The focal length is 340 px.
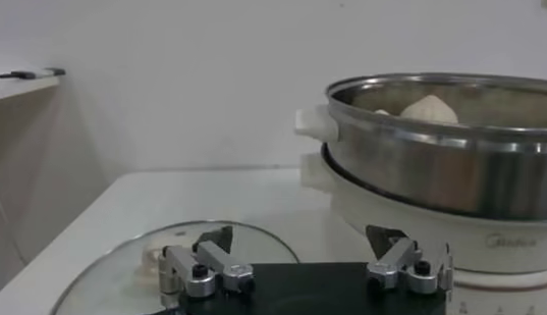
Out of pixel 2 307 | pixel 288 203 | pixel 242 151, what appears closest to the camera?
pixel 2 307

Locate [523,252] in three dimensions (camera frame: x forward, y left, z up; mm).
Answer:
(264, -203, -77)

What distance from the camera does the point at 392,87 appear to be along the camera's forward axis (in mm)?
470

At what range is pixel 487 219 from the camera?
25.3 cm

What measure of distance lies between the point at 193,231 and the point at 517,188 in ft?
1.35

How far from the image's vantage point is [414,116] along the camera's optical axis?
42.8 centimetres

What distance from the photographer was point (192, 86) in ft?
2.20

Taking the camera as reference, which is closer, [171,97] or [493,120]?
[493,120]

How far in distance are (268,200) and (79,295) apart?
31.0 centimetres

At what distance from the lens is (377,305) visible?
0.14 m

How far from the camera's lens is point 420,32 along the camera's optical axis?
62.3 centimetres

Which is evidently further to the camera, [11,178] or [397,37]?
[11,178]

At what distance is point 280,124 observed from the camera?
696 mm

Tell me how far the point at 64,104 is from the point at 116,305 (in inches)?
18.85

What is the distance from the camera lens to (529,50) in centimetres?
63.5

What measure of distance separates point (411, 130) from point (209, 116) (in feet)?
1.64

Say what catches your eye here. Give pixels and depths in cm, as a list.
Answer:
- lid (107, 279): 41.9 cm

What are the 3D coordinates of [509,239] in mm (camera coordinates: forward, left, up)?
(259, -188, -65)
